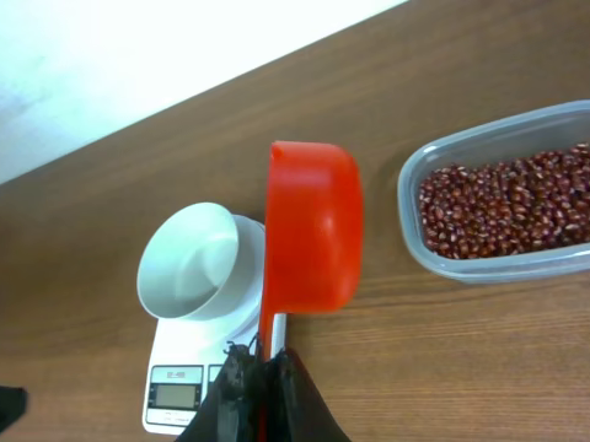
Input: Range to point (215, 187)? No need to be exact.
Output: 21 inches
Input: Camera distance of point (333, 68)? No need to be exact.
Output: 22 inches
Input: please estimate depth for point (273, 405)
No need to be exact.
Output: 3 inches
Input: Estimate the camera's range to point (135, 413). No need to be exact.
Output: 16 inches
